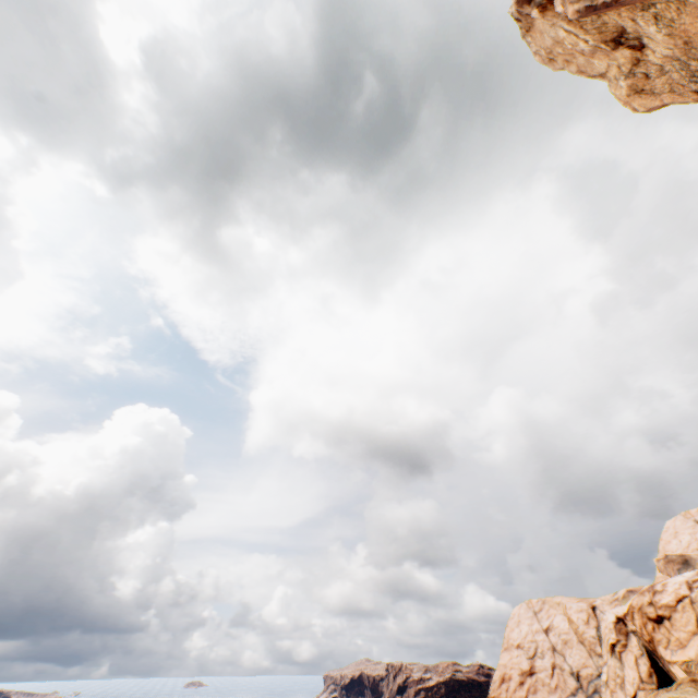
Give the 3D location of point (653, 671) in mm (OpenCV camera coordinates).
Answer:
(42990, 45450, 49219)

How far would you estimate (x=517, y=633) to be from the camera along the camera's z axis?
79.7 meters

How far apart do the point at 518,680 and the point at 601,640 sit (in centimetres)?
2034

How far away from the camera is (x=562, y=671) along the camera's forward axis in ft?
226

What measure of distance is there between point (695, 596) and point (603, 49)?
216ft

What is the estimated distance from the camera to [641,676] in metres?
49.1

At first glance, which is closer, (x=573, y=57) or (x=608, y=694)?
(x=573, y=57)

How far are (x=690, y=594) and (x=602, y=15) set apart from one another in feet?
221

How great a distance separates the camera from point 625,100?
17.4 metres

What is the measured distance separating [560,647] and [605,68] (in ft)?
322

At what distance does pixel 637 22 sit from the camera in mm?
13156

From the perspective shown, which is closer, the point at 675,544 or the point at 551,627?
the point at 675,544

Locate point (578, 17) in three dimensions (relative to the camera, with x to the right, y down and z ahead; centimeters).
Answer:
(518, -747, 788)

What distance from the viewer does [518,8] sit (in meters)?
16.4

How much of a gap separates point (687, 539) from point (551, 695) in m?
40.1

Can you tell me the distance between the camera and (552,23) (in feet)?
52.0

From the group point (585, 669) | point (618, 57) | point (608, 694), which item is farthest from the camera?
point (585, 669)

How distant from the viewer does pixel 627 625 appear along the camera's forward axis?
56406 millimetres

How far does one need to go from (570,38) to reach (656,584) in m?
69.5

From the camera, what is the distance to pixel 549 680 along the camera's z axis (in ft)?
228

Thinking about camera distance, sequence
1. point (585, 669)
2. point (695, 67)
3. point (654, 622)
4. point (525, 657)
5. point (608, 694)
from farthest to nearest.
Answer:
point (525, 657) > point (585, 669) > point (608, 694) > point (654, 622) > point (695, 67)

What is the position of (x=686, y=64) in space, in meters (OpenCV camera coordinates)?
(12.79, -10.76, 13.22)

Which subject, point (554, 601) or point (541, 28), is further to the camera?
point (554, 601)
